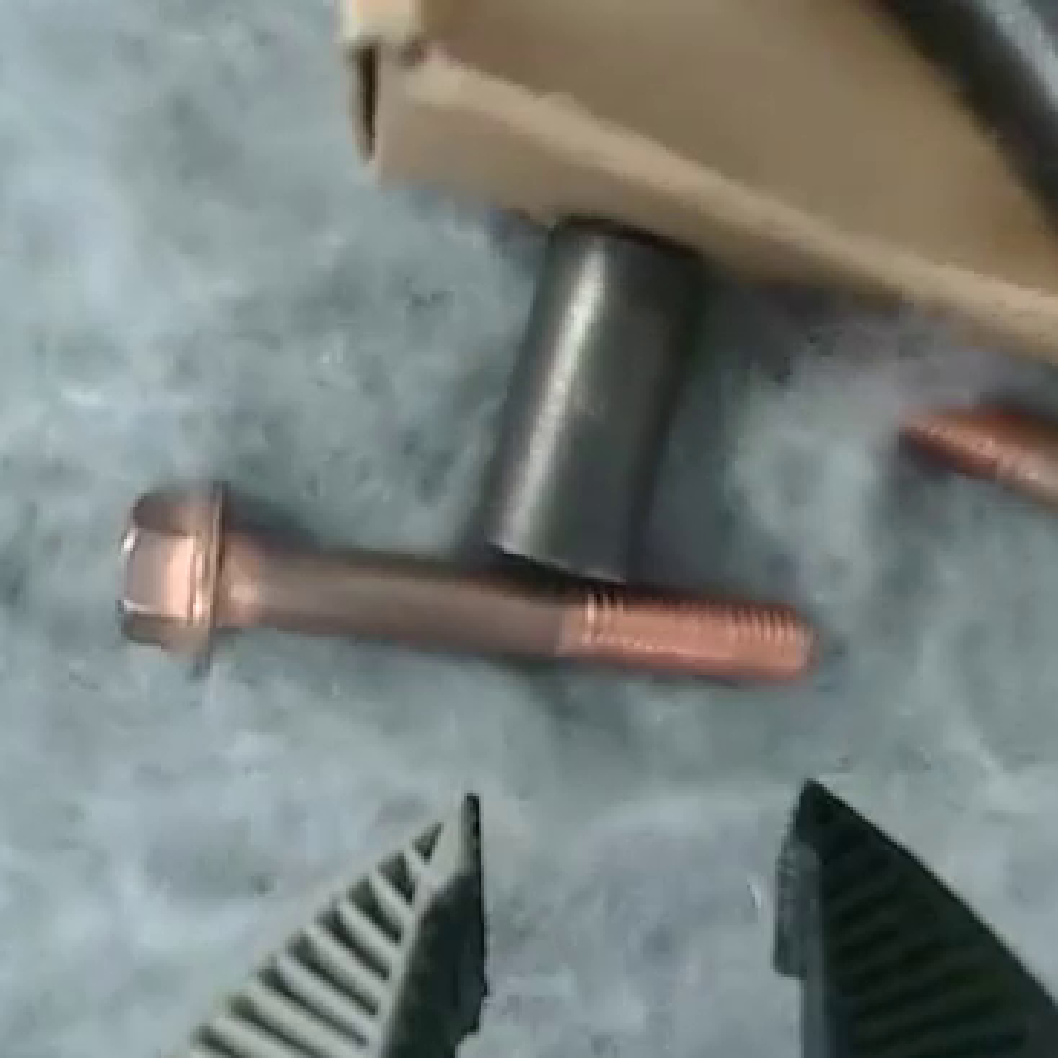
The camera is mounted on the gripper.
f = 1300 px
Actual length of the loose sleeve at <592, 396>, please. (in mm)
approx. 34 mm
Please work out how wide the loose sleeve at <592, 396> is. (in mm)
approx. 17 mm
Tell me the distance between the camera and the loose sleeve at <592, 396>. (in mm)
approx. 129 mm
